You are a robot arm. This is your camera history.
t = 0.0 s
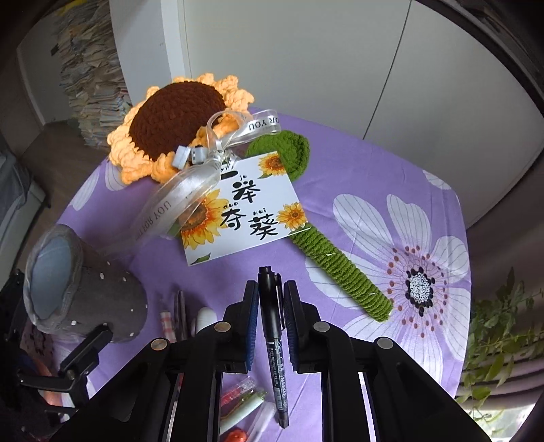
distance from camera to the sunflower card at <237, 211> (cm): 18.4
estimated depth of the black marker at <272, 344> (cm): 11.9
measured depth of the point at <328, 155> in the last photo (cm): 26.6
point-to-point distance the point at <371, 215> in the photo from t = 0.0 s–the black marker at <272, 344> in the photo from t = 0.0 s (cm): 18.2
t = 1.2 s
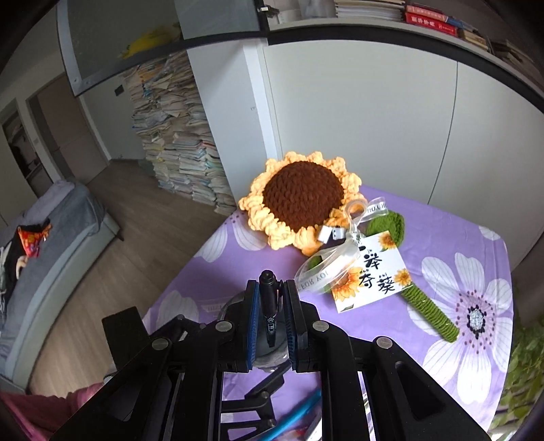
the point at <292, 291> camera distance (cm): 10.4
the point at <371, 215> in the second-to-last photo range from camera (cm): 22.5
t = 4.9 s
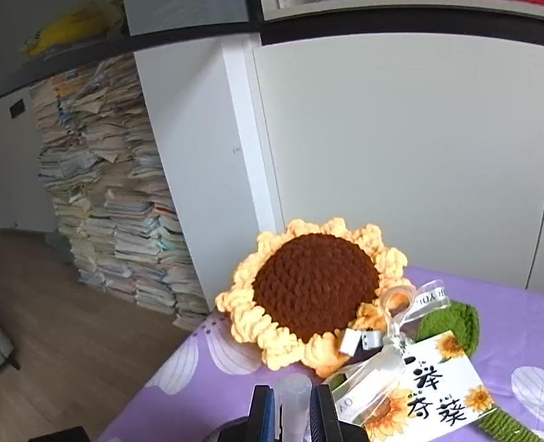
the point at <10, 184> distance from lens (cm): 243.6
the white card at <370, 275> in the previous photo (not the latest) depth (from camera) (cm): 24.9
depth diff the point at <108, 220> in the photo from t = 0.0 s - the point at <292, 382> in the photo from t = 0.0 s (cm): 6.1
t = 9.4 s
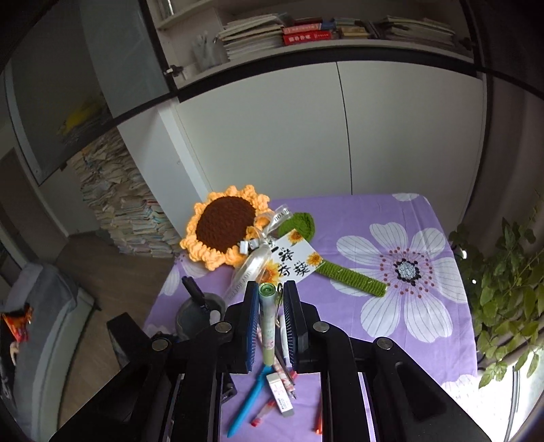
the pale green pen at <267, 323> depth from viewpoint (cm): 12.2
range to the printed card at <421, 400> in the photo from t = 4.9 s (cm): 25.0
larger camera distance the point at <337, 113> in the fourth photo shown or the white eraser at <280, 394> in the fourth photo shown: point at <337, 113> in the fourth photo shown
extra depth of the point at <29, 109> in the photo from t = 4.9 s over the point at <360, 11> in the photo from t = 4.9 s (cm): 128.0
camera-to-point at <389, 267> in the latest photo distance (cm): 31.3
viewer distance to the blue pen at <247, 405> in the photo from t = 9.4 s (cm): 20.8
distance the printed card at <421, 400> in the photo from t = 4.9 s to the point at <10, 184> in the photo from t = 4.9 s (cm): 320.4
